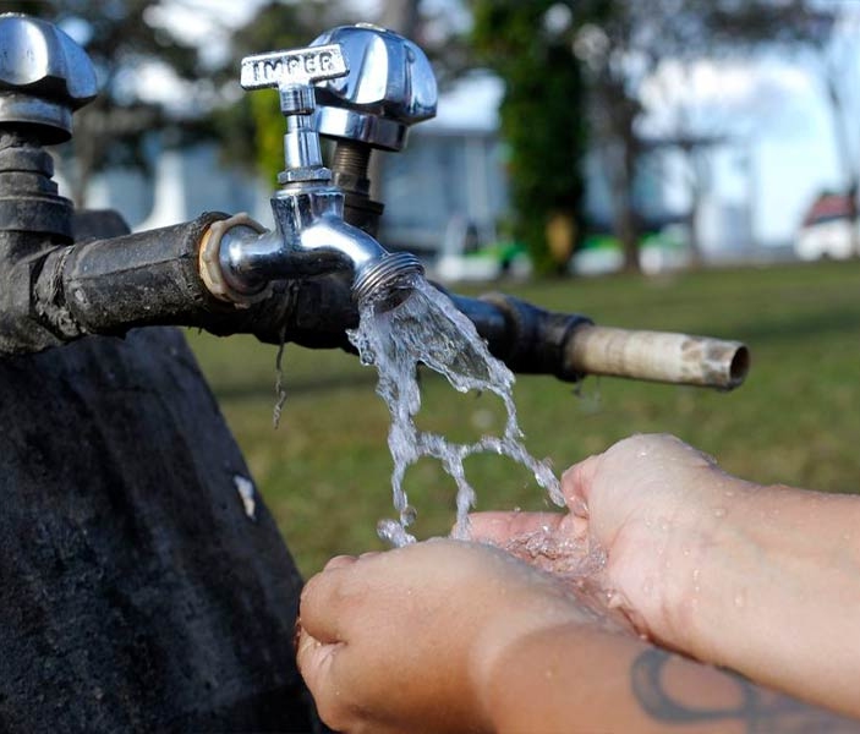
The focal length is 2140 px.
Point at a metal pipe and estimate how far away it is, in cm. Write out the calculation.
Pixel: (657, 356)
Edge pixels: (564, 349), (748, 366)
Size in the image = √((748 - 564)² + (366 - 349)²) = 185 px
Actual size ≈ 8.5 cm
Depth = focal length × actual size / size in the image = 2140 × 8.5 / 185 = 98.3 cm
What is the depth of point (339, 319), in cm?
90.7
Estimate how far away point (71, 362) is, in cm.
96.4
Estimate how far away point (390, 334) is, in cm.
83.4
